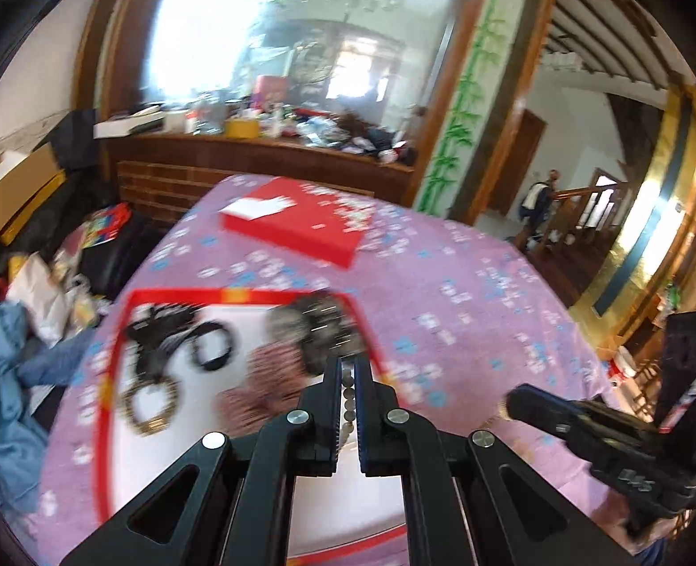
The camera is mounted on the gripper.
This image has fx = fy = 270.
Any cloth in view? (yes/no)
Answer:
Yes
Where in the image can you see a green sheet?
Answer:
Not found
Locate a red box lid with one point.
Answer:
(302, 226)
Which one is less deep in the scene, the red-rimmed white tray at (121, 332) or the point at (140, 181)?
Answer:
The red-rimmed white tray at (121, 332)
